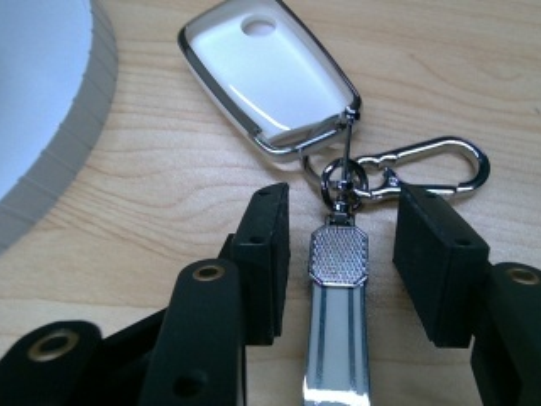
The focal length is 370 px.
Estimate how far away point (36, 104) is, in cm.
12.0
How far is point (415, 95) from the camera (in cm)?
13.2
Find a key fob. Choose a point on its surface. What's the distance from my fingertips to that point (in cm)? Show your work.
Where the fingertips would meet: at (342, 224), depth ≈ 11.2 cm
Key fob: at (273, 80), depth ≈ 12.2 cm
Ahead = object depth − fingertip depth = 12.2 − 11.2 = 1.0 cm
Right of the fingertips ≈ -2.2 cm
Down from the fingertips ≈ -4.7 cm
Distance = √(ahead² + right² + down²) = √(1.0² + (-2.2)² + (-4.7)²) = 5.3 cm
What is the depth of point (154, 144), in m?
0.128
